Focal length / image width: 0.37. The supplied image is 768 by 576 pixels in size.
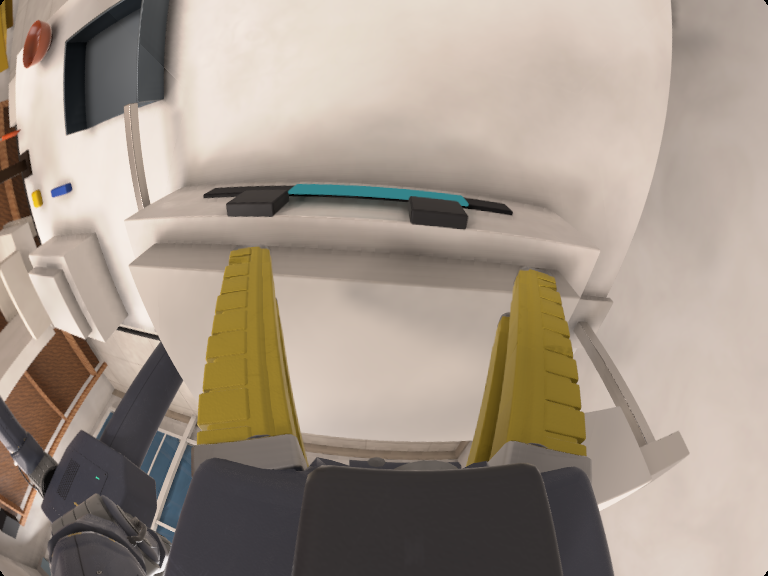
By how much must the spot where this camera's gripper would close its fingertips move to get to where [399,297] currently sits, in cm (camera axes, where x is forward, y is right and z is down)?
(7.4, 0.7, 0.6)

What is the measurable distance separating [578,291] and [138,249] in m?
0.517

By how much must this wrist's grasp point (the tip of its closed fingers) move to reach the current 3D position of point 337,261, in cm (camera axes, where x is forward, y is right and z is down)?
(8.9, -4.3, -2.3)

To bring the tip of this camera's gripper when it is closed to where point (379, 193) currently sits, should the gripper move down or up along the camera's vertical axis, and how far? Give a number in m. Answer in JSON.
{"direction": "up", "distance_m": 0.092}

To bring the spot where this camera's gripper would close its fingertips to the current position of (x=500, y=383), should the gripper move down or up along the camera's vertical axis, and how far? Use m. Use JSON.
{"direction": "down", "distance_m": 0.039}

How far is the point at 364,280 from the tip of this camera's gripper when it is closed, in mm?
71

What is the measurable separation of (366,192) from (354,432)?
0.296 m

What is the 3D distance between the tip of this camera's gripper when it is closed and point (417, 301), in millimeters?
80

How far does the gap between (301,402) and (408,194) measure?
260mm

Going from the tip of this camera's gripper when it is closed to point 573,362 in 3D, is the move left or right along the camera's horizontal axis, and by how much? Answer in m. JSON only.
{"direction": "right", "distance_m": 0.058}

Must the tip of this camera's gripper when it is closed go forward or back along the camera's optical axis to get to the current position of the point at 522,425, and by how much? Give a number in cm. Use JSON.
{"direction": "back", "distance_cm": 8.5}

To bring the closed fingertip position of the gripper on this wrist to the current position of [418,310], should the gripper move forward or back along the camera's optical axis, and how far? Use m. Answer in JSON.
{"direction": "forward", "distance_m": 0.081}

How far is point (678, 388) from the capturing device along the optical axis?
480 mm

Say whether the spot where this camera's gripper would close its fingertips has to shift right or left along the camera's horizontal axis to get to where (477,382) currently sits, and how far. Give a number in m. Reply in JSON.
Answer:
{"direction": "right", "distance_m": 0.094}

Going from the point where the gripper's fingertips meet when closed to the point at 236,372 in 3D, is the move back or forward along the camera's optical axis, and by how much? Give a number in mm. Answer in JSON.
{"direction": "back", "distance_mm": 79}

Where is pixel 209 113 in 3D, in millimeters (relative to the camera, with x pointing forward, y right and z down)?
(284, -233, -233)

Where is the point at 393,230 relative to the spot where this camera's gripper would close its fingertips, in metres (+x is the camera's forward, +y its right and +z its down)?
(0.097, 0.003, -0.050)

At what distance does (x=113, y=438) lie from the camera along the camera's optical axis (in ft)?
1.489

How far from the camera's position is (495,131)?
0.300 metres

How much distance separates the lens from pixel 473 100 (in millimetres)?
280
